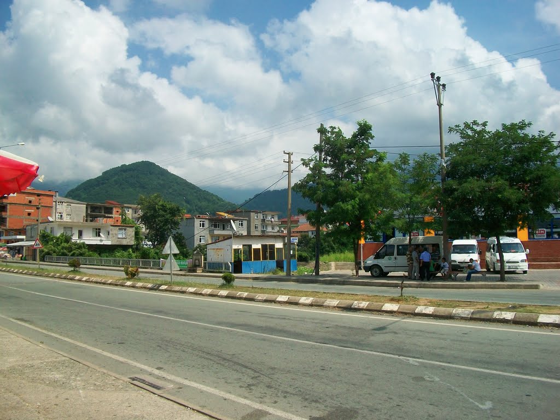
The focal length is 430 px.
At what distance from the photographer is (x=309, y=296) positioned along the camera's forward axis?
1513cm

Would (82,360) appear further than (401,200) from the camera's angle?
No

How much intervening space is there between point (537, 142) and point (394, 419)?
62.3 feet

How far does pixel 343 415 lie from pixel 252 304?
9.95m

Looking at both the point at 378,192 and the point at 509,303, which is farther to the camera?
the point at 378,192

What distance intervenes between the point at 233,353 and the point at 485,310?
6.53 meters

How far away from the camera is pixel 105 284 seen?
24406 millimetres

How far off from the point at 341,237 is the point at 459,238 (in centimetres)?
693

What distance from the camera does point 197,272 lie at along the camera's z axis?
3966cm

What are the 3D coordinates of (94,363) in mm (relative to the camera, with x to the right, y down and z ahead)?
(-3180, 2644, 7457)

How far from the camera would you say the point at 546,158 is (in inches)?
778

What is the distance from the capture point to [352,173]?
27391mm

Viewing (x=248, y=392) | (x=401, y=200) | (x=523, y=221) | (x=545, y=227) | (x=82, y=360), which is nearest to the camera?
(x=248, y=392)

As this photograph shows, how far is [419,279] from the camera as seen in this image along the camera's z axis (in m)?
23.8

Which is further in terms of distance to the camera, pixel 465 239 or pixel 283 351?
pixel 465 239

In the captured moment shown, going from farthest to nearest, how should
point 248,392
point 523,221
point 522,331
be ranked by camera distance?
1. point 523,221
2. point 522,331
3. point 248,392

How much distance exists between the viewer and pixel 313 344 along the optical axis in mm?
8406

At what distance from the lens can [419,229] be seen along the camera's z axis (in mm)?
25844

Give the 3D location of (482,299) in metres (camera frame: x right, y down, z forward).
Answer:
(6.68, 2.97, 14.34)

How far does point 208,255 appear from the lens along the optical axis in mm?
41031

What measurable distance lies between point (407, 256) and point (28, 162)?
22187 millimetres

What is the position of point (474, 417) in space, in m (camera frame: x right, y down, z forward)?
(2.12, 2.27, 4.74)

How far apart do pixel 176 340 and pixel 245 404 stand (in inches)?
157
